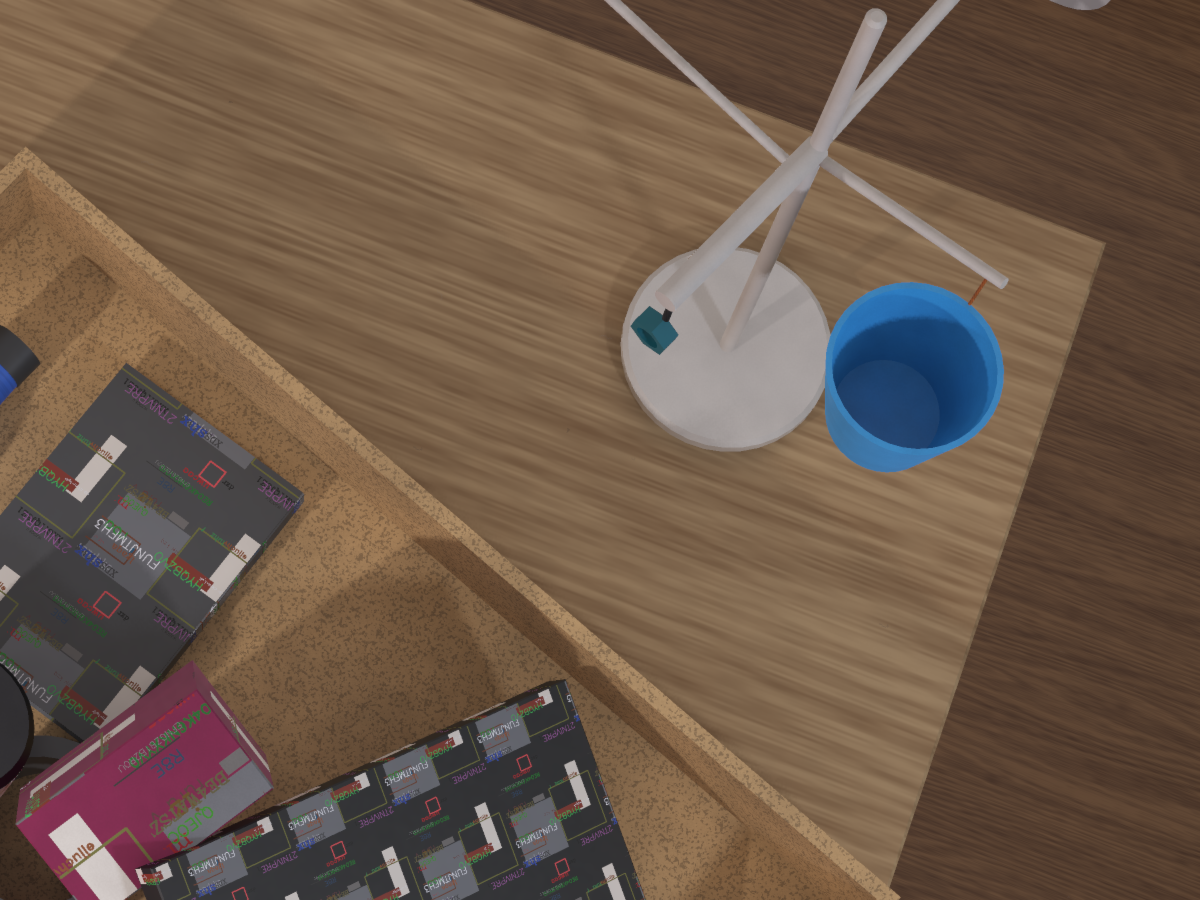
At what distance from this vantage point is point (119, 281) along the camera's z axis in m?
1.71

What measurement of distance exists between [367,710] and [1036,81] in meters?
1.30

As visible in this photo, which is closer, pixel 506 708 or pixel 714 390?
pixel 506 708

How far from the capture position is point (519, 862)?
159.3 centimetres

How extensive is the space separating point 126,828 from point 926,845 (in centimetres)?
119.3

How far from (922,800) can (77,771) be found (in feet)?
3.94

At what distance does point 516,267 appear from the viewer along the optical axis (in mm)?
1752

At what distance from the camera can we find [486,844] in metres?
1.58

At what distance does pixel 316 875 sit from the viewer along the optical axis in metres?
1.53

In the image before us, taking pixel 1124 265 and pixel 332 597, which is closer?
pixel 332 597

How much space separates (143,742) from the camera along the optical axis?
4.926ft

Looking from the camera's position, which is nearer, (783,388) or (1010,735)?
(783,388)

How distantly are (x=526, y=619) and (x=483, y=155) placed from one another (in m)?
0.28

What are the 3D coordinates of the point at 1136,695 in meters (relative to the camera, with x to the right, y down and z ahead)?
(0.447, 0.205, 2.635)

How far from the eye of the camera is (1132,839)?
2.60 m

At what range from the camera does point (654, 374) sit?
1.73 m

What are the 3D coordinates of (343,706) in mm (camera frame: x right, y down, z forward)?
(-136, 136, 1672)
